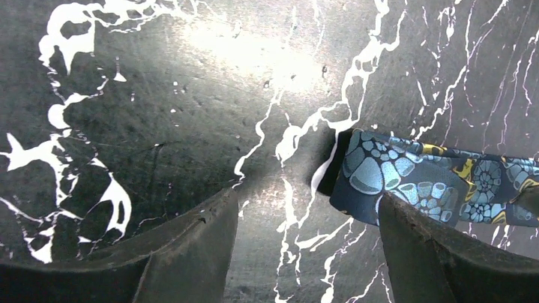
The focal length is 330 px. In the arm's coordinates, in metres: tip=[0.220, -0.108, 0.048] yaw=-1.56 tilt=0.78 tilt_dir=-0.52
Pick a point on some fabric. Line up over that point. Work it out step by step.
Fabric: pixel (462, 185)
Where the gripper would land: (278, 177)
Gap right in the image ≈ 0.094 m
Gap up in the image ≈ -0.006 m
Image right, in the arm's axes = (cos(yaw), sin(yaw)) = (cos(-1.56), sin(-1.56)) = (0.011, -1.000)
Image up, in the arm's axes = (-sin(yaw), cos(yaw)) = (1.000, 0.011)
Move = gap right × image right + gap up × image up = 0.094 × (0.011, -1.000) + (-0.006) × (1.000, 0.011) = (-0.005, -0.094) m
Goal = tip + move = (0.220, -0.108) + (-0.005, -0.094) = (0.215, -0.202) m
Distance to move = √((-0.005)² + (-0.094)²) = 0.094 m
Lined up already (within 0.02 m)? 0.094 ≥ 0.02, so no
